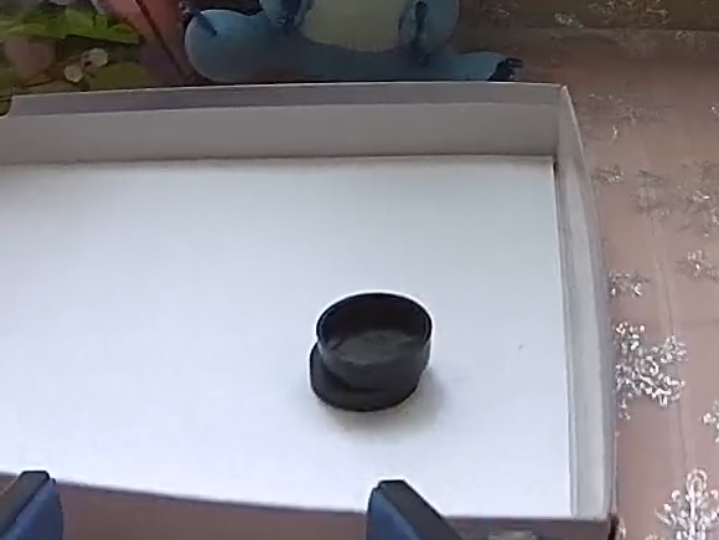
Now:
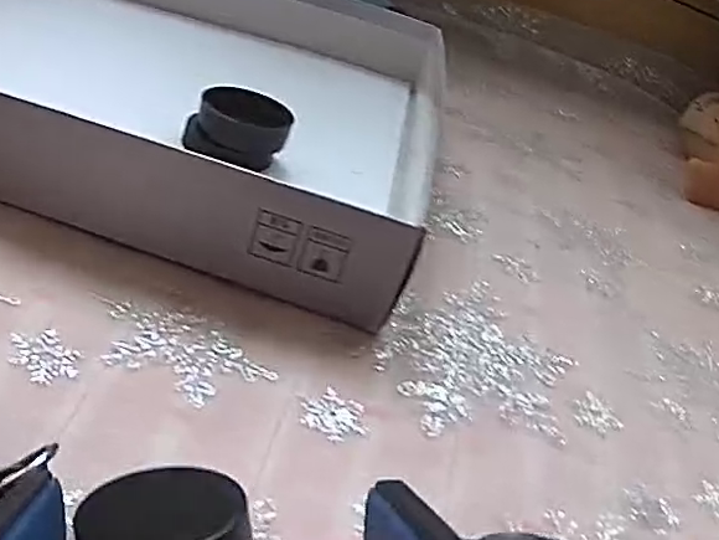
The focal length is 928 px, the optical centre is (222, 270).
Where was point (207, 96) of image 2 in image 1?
[325, 327]
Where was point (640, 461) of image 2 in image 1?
out of view
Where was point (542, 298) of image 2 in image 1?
out of view
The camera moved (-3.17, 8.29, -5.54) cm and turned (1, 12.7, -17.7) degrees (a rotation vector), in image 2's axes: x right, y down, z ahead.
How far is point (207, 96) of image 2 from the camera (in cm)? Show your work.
Same point in image 1: (325, 327)
Lens distortion: small
Corrected for the turn = (325, 327) rotated by (-1, -12.7, 17.7) degrees = (97, 340)
Parallax in y = 340 - 96 = 244 px
Pixels from centre = 340 - 270 = 70 px
Depth = (focal length × move down - pixels from centre × move ahead) / parallax = (928 × 8.29 - 70 × (-5.54)) / 244 = (7693.12 - (-387.8)) / 244 = 8080.92 / 244 = 33.1 cm
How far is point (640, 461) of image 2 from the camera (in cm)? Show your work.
Same point in image 1: out of view, so can't triangulate
Depth by eye ≈ 23.9 cm
